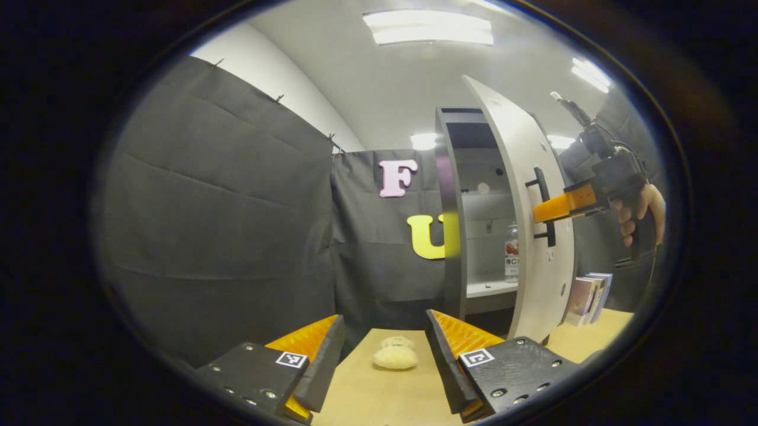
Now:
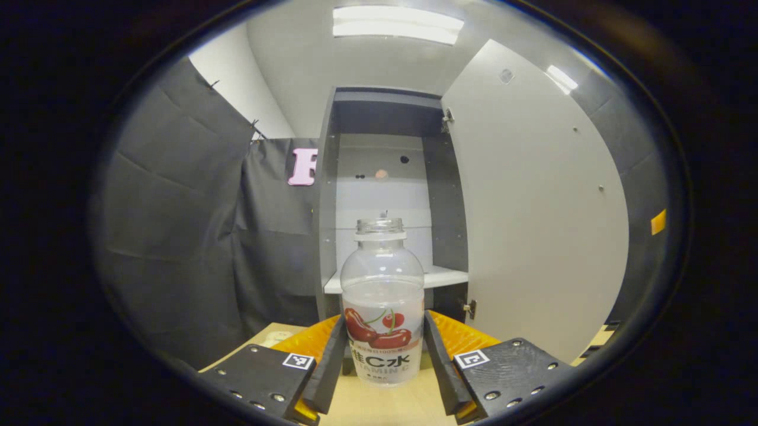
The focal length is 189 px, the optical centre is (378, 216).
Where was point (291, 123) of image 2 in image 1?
[359, 136]
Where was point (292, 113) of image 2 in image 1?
[360, 127]
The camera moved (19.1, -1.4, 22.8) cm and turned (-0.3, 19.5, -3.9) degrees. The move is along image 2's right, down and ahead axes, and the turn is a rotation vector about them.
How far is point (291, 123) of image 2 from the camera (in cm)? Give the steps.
Same point in image 1: (359, 136)
Lens distortion: too large to triangulate
Depth ≈ 242.9 cm
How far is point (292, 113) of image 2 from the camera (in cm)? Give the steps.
Same point in image 1: (360, 127)
Lens distortion: too large to triangulate
Depth ≈ 219.3 cm
